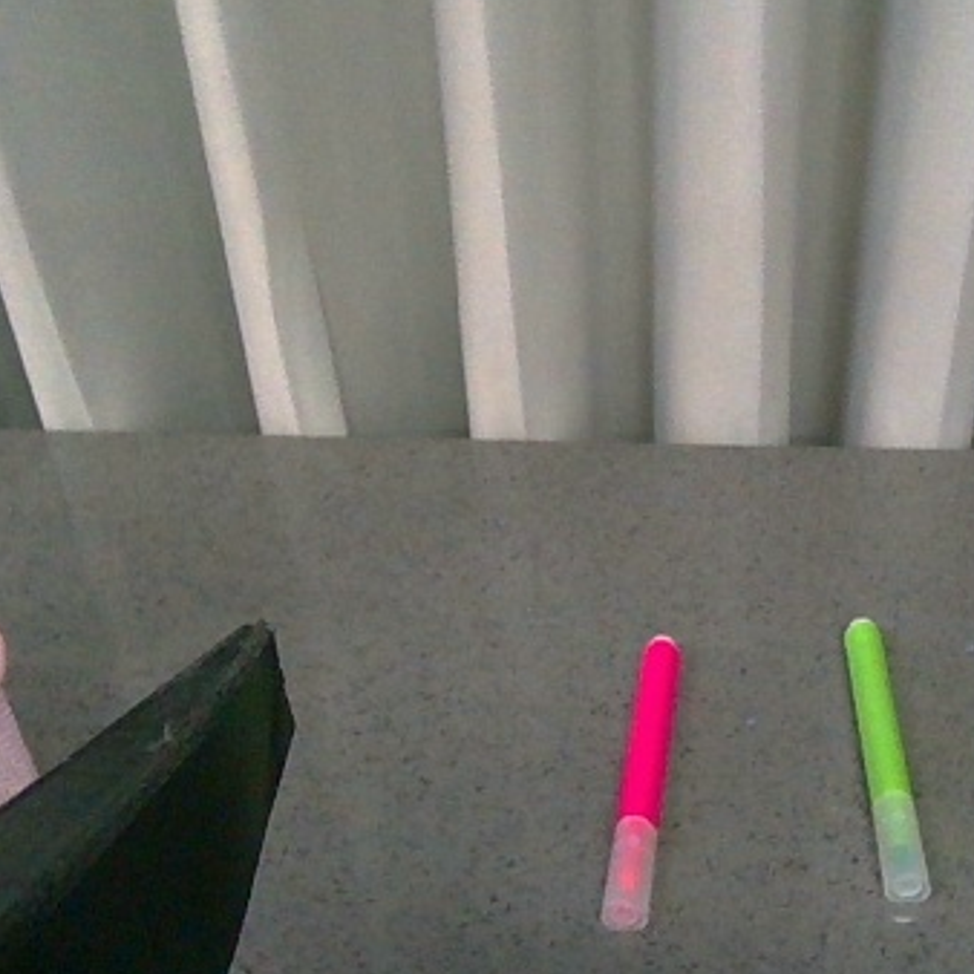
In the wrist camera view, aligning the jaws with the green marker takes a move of 8.1 centimetres to the right and 25.8 centimetres down.
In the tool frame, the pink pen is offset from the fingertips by 0.6 centimetres to the left, 25.9 centimetres down and 24.6 centimetres forward.
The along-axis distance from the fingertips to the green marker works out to 23.2 centimetres.
